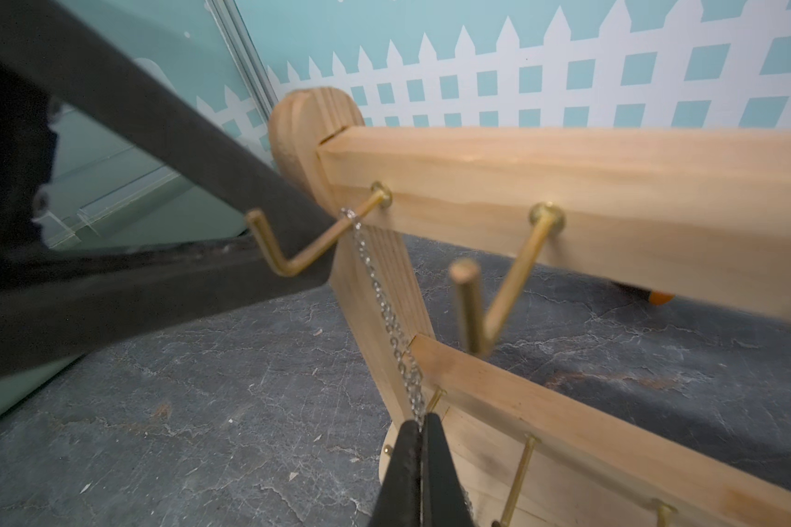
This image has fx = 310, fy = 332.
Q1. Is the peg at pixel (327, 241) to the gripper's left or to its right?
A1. left

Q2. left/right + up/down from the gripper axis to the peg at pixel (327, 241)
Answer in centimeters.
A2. 2.3 cm left and 5.9 cm up

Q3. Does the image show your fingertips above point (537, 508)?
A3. yes

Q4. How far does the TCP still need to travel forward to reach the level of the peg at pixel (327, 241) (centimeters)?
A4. 0.9 cm

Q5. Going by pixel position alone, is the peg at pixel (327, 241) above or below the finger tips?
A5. above

